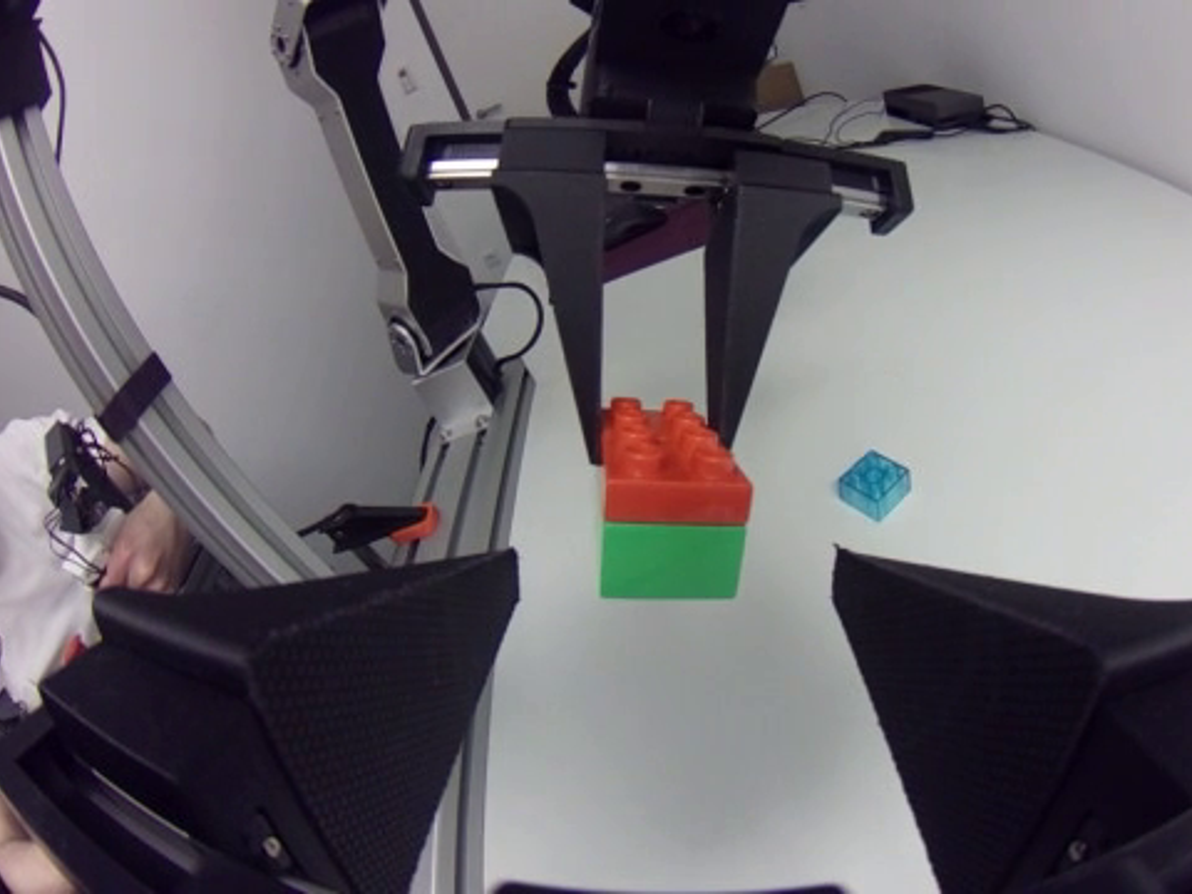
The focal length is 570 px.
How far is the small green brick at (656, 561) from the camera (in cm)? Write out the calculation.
True size ≈ 3.1 cm
Opposite edges: (601, 559), (740, 564)
Apparent size = √((740 - 601)² + (564 - 559)²) = 139 px
Distance from the camera = focal length × true size / apparent size = 570 × 3.1 / 139 = 12.7 cm
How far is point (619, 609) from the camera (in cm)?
32.8
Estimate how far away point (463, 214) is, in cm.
286.1
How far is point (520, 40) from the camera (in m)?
2.31
